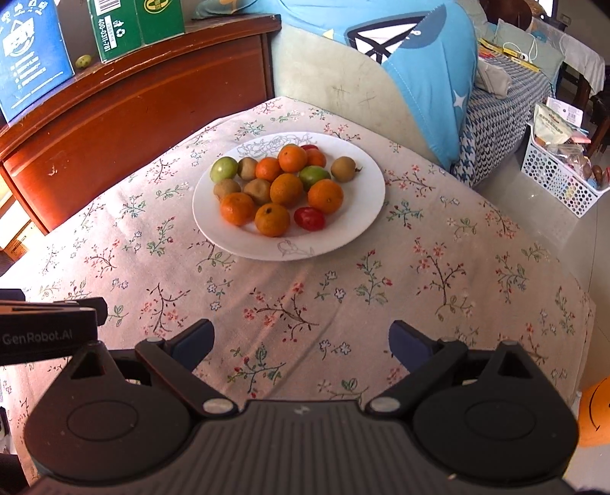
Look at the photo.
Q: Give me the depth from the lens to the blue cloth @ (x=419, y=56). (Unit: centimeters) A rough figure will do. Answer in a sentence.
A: Looking through the camera, the blue cloth @ (x=419, y=56) is about 23 cm away.
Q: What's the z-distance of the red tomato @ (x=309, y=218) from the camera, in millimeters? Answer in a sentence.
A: The camera is separated from the red tomato @ (x=309, y=218) by 251 mm.
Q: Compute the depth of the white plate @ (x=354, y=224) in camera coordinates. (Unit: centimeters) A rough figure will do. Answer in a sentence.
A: The range from the camera to the white plate @ (x=354, y=224) is 25 cm.
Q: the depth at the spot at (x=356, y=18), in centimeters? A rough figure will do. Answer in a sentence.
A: Measured from the camera, the spot at (x=356, y=18) is 25 cm away.
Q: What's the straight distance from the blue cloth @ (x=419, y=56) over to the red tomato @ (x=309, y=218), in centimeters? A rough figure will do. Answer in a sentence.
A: In the real scene, the blue cloth @ (x=419, y=56) and the red tomato @ (x=309, y=218) are separated by 22 cm, point to point.
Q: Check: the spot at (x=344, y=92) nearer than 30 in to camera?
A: Yes.
